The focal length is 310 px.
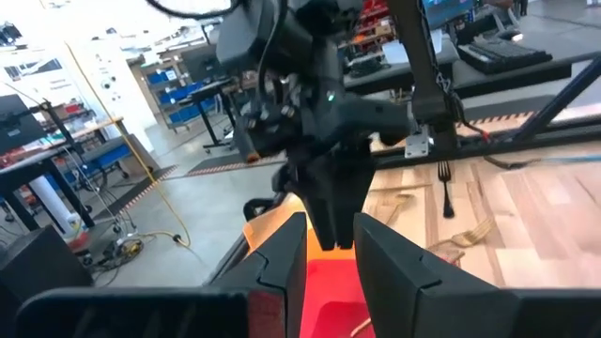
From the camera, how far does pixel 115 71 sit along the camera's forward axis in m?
4.96

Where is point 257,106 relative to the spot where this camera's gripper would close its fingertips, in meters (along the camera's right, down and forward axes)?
(-0.049, -0.074, 0.148)

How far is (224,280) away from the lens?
60 millimetres

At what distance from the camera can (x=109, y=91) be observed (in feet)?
16.23

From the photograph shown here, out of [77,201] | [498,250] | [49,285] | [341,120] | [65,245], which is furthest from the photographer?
[77,201]

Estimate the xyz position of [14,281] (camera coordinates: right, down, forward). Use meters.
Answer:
(-1.659, 0.627, 1.734)

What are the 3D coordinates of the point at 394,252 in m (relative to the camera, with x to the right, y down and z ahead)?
(0.022, 0.020, 0.074)

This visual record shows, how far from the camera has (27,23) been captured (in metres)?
4.29

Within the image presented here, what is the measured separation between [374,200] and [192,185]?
351.2 cm

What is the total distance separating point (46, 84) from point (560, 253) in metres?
5.96

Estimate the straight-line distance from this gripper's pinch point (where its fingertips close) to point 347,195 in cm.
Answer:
15.1

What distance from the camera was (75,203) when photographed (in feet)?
9.96

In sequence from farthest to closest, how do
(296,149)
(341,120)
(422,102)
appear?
(422,102) → (296,149) → (341,120)

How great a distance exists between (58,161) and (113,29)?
9.692ft

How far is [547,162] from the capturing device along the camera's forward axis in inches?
20.92

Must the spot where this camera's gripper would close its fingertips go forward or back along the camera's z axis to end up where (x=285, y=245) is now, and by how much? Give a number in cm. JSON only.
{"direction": "back", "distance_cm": 3.3}

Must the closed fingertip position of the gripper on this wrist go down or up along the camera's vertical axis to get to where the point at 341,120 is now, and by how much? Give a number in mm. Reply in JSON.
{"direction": "up", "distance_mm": 54}

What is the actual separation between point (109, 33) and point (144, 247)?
399.8cm

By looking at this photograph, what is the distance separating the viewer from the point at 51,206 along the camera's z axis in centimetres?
290.5

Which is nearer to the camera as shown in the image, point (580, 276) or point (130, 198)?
point (580, 276)

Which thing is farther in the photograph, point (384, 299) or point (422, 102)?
point (422, 102)

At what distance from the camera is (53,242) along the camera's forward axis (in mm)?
2134

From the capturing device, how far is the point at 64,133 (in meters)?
2.71

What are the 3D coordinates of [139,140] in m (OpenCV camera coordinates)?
(-2.710, -0.524, 5.006)

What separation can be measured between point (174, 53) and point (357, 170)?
595.2cm

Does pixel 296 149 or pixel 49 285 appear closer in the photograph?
pixel 296 149

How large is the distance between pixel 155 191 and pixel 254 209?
379.4 cm
